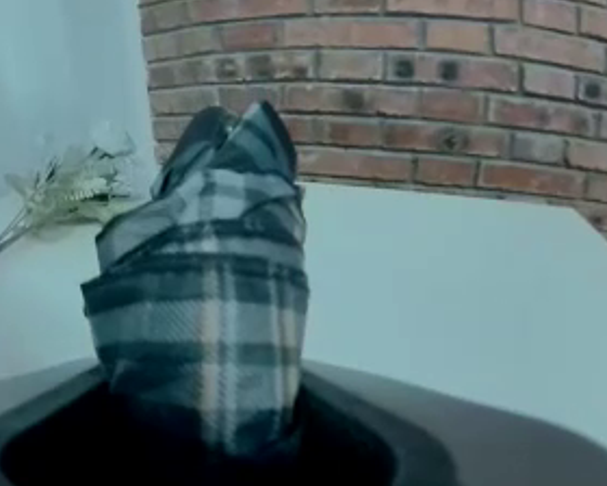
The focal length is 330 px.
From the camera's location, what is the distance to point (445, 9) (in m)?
0.490

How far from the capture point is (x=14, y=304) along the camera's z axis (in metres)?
0.191

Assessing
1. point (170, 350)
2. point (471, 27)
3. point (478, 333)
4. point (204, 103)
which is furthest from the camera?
point (204, 103)

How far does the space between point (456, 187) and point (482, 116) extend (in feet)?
0.459

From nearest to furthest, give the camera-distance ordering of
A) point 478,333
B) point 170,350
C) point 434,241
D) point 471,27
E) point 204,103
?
1. point 170,350
2. point 478,333
3. point 434,241
4. point 471,27
5. point 204,103

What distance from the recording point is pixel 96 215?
0.297 m

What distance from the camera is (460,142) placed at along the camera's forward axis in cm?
59.9

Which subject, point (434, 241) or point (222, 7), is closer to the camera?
point (434, 241)

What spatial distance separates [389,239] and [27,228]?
0.377 metres

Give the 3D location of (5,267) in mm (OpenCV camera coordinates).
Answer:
(-271, 33, 222)

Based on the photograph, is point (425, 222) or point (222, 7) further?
point (222, 7)

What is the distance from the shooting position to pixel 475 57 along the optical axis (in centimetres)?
52.4

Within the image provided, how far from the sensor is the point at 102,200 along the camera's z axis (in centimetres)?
28.8

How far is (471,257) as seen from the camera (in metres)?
0.324

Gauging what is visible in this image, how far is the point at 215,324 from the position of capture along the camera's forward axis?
7.2cm

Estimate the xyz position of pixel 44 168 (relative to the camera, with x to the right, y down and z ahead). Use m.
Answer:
(-0.279, -0.078, 0.275)

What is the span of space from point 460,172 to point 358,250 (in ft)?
1.378

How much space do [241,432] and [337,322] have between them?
0.552 ft

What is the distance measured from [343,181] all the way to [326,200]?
10.64 inches

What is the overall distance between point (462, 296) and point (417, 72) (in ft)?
1.432

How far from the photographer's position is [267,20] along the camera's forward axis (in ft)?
1.694

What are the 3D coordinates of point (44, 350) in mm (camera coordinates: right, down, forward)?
(-162, 78, 167)
